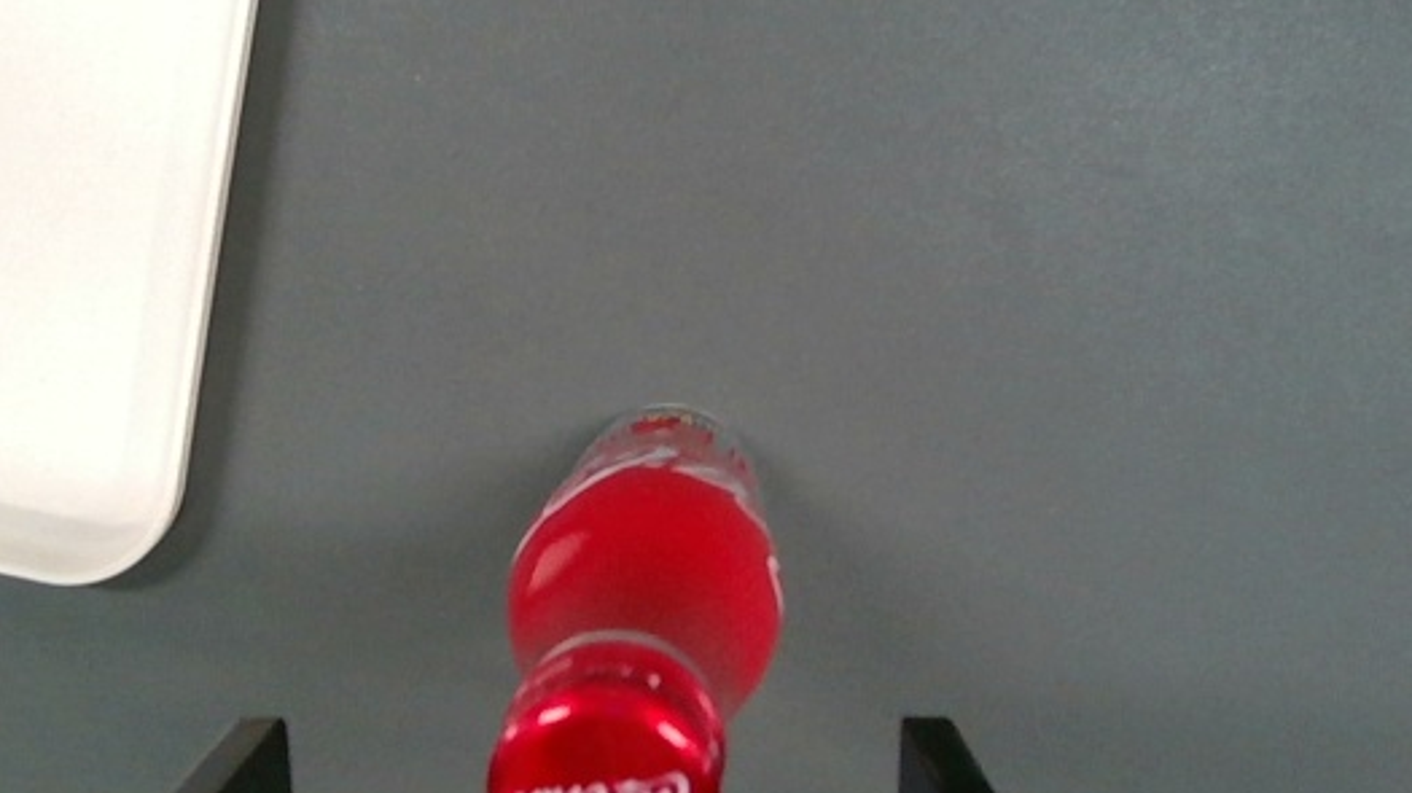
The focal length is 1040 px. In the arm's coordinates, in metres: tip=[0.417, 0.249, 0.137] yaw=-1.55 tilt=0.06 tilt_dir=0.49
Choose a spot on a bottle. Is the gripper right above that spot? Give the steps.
Bottle: at (646, 576)
Going straight down, the gripper lands at: (585, 738)
Error right in the image ≈ 0.009 m
Error up in the image ≈ 0.023 m
Image right, in the arm's axes = (cos(yaw), sin(yaw)) = (cos(-1.55), sin(-1.55)) = (0.021, -1.000)
Image up, in the arm's axes = (-sin(yaw), cos(yaw)) = (1.000, 0.021)
Move = error right × image right + error up × image up = 0.009 × (0.021, -1.000) + 0.023 × (1.000, 0.021) = (0.023, -0.009) m
Goal = tip + move = (0.417, 0.249) + (0.023, -0.009) = (0.440, 0.240) m
Length of the move = √(0.023² + (-0.009)²) = 0.025 m
Lined up (within 0.02 m)? 0.025 ≥ 0.02, so no
